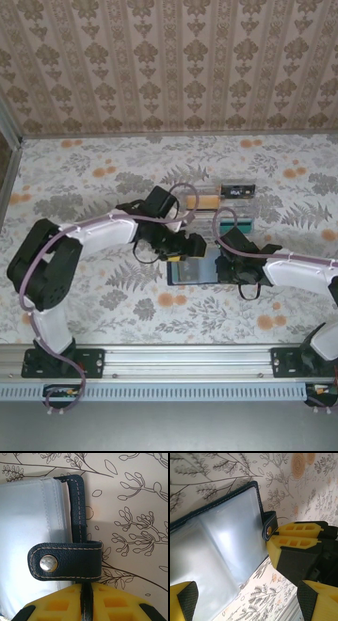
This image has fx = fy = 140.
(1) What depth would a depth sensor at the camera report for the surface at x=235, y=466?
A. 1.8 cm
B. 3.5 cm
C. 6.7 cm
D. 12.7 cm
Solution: D. 12.7 cm
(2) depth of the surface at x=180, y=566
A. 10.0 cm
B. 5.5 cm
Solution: A. 10.0 cm
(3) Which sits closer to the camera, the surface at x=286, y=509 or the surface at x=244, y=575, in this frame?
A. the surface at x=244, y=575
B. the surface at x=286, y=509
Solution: A. the surface at x=244, y=575
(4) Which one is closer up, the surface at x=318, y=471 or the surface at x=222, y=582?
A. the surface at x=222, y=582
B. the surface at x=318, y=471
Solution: A. the surface at x=222, y=582
